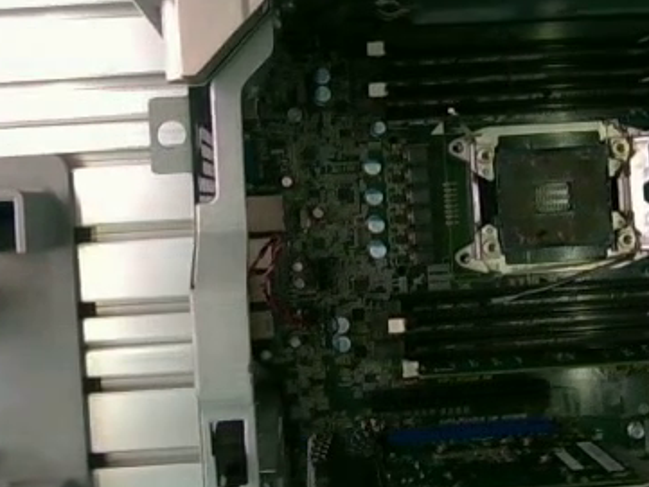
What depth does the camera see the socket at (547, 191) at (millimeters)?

363

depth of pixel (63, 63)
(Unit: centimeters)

37

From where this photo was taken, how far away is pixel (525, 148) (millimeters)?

361

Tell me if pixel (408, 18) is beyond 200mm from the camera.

yes

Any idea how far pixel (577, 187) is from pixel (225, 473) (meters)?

0.24

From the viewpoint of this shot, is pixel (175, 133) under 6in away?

no

